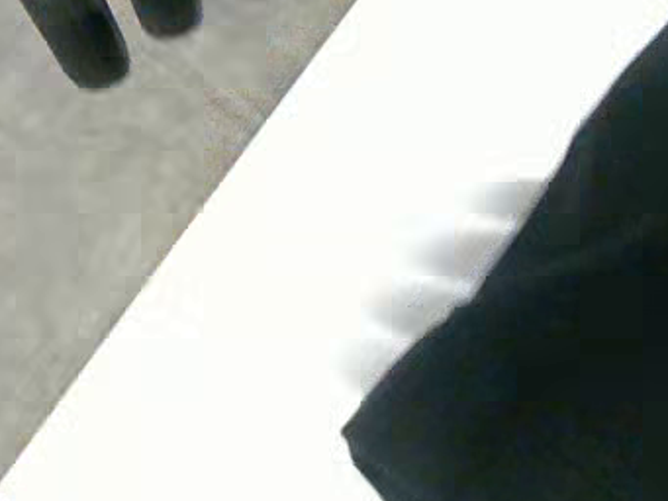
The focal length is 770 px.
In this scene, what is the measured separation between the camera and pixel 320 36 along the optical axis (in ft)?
1.885

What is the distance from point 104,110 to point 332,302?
280mm

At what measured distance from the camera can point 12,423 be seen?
20.36 inches

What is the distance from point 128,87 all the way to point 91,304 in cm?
14.8

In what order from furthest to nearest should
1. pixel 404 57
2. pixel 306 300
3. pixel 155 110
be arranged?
pixel 155 110
pixel 404 57
pixel 306 300

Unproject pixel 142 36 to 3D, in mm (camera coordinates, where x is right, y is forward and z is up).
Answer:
(-126, 521, 143)

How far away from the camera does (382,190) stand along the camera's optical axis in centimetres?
33.5

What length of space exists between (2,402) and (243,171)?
216mm

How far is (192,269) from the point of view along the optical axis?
1.564 feet

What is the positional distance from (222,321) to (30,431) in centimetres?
21.5

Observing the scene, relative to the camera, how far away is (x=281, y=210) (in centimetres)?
42.1

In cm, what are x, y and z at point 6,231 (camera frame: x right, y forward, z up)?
(-20.6, 50.3, 1.2)

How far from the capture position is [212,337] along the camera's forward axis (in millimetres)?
385

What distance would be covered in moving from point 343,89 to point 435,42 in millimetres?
86

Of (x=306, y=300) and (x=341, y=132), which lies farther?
(x=341, y=132)

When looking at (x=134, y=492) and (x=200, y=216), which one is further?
(x=200, y=216)

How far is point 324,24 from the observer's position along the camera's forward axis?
575mm

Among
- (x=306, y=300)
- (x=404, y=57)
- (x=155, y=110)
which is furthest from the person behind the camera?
(x=155, y=110)

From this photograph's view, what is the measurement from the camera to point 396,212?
0.313 m

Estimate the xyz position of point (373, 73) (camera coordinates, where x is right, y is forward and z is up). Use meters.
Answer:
(0.023, 0.442, 0.102)

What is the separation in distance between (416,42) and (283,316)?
0.583 ft

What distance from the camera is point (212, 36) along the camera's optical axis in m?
0.542
